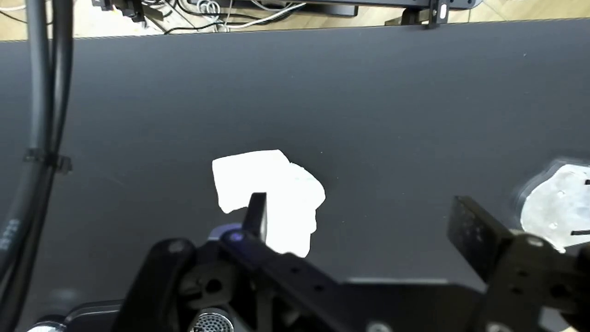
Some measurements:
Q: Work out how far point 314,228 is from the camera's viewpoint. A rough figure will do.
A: I'd say 26 inches.
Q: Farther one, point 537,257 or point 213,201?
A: Point 213,201 lies farther out.
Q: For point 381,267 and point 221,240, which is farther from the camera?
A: Farther: point 381,267
